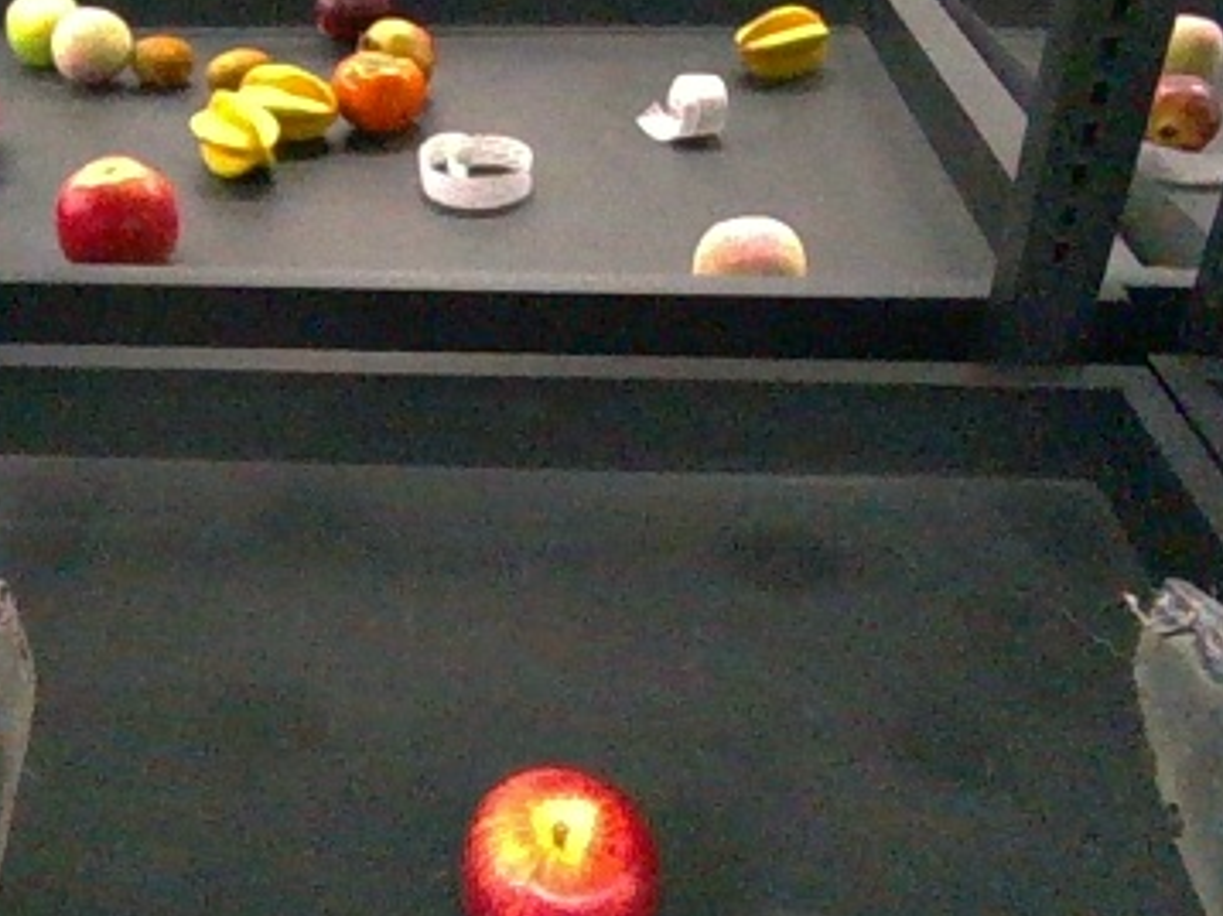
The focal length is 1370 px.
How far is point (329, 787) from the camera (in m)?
0.63
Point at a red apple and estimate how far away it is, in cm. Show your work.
Position in the image: (558, 876)
Edge pixels: (466, 876), (657, 876)
Apparent size = 657 - 466 = 191 px
True size ≈ 7.6 cm
Distance = focal length × true size / apparent size = 1370 × 7.6 / 191 = 54.5 cm
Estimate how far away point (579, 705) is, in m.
0.67
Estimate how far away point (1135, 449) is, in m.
0.77
